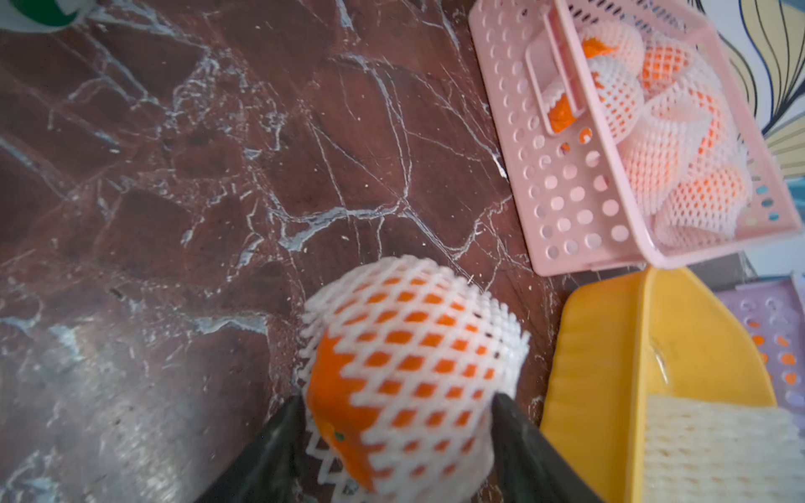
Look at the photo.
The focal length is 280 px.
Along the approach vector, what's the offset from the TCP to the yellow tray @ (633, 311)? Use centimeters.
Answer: Roughly 7.3 centimeters.
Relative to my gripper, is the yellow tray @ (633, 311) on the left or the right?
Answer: Right.
